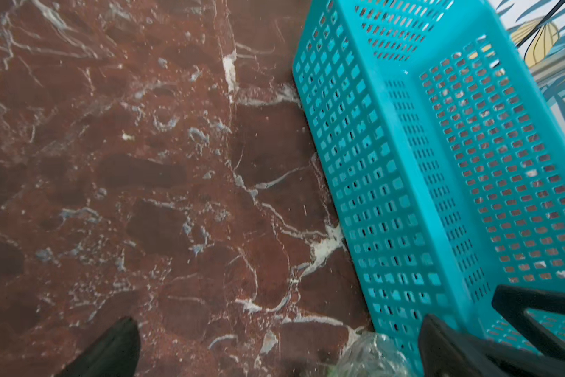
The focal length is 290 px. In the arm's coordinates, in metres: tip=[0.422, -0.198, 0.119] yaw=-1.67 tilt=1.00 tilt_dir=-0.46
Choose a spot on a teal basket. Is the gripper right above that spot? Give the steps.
Teal basket: pixel (469, 206)
Spot straight below the gripper: (196, 318)
Offset right in the picture ≈ 0.313 m
Offset up in the picture ≈ 0.110 m
Picture right, in the arm's axes = (cos(yaw), sin(yaw)) = (cos(-1.67), sin(-1.67)) = (-0.099, -0.995)
Picture up, in the arm's axes = (-sin(yaw), cos(yaw)) = (0.995, -0.099)
Move = offset right × picture right + offset up × picture up = 0.313 × (-0.099, -0.995) + 0.110 × (0.995, -0.099) = (0.078, -0.322) m
Target = tip + move = (0.422, -0.198) + (0.078, -0.322) = (0.500, -0.520) m
Distance to move = √(0.078² + (-0.322)²) = 0.331 m
Lined up (within 0.02 m)? 0.331 ≥ 0.02, so no
